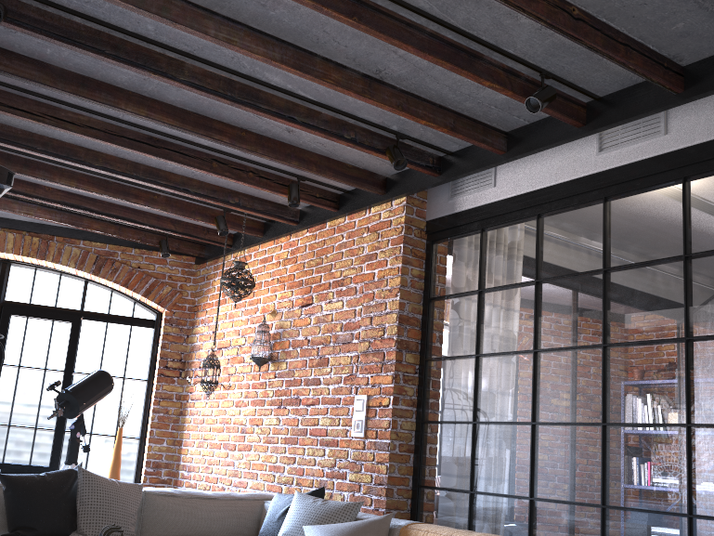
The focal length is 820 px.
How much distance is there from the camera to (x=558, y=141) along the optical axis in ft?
13.8

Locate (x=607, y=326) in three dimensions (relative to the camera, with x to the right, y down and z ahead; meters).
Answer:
(1.21, 0.28, 4.06)

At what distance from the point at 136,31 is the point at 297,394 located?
9.48ft

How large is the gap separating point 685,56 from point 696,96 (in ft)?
0.58

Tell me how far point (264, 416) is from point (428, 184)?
2.22 m

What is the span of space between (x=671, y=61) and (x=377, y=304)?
2.28 m

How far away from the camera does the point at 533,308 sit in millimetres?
4452

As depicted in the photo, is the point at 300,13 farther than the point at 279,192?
No

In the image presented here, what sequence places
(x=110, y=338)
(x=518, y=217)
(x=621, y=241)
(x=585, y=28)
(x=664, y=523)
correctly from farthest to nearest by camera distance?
(x=110, y=338) → (x=518, y=217) → (x=621, y=241) → (x=664, y=523) → (x=585, y=28)

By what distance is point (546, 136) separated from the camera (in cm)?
429

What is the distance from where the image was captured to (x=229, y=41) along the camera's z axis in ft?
11.6

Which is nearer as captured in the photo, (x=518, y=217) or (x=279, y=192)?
(x=518, y=217)

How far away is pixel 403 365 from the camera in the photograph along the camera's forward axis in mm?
4997

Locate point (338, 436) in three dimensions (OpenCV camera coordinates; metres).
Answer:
(-0.12, 1.08, 5.27)

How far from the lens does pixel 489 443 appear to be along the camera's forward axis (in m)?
4.50

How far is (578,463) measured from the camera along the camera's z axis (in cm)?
402

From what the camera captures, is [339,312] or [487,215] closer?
[487,215]

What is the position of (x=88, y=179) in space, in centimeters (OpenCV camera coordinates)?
(-189, -62, 571)

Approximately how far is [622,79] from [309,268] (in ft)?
9.04

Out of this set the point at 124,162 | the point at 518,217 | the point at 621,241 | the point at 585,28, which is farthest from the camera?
the point at 124,162

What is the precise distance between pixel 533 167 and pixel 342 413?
1949 mm

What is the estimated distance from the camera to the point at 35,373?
42.0 m

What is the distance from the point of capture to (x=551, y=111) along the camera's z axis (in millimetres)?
3972
